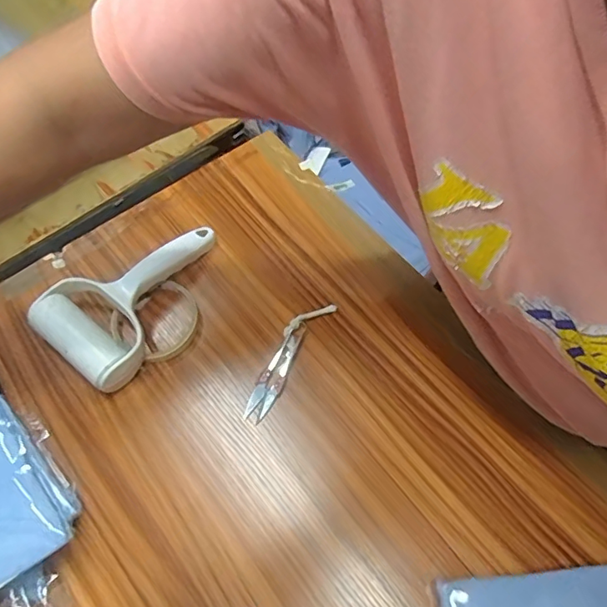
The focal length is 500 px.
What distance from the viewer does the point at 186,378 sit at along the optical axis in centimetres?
48.7

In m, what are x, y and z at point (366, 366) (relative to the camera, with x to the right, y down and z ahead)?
(0.062, 0.062, 0.492)

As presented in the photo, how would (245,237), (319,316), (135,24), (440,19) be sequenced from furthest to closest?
(245,237)
(319,316)
(135,24)
(440,19)

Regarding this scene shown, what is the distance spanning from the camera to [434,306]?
518 millimetres

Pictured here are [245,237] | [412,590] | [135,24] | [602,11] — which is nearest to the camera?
[602,11]

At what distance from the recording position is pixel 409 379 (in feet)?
1.598

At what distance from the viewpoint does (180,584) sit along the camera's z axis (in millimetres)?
410

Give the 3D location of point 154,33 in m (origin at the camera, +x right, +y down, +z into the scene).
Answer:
(-0.075, -0.137, 0.254)

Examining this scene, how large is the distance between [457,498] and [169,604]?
0.827 feet

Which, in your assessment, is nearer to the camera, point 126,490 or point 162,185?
point 126,490

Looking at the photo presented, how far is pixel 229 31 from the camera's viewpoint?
24.8cm

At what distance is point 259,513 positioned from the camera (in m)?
0.433

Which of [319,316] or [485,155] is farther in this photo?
[319,316]

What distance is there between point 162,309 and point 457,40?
0.403 meters

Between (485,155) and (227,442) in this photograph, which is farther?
(227,442)

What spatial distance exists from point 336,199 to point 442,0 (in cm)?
38.1

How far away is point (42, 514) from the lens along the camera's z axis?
1.276ft

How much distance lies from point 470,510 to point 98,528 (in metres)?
0.312

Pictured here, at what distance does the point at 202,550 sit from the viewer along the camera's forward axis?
0.420 meters

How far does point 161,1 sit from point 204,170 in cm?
35.6

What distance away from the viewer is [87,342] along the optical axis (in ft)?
1.532

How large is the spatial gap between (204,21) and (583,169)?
0.190 meters

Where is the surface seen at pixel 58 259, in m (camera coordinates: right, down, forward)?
(-0.265, -0.048, 0.550)
